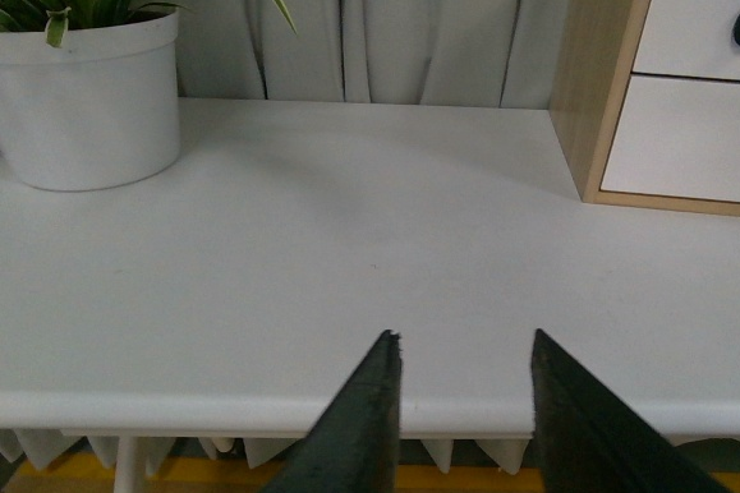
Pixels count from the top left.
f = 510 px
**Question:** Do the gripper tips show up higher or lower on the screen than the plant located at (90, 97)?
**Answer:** Lower.

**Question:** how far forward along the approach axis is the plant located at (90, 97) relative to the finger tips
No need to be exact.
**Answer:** Around 320mm.

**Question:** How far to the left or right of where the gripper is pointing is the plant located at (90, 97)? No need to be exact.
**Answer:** 257mm to the left.

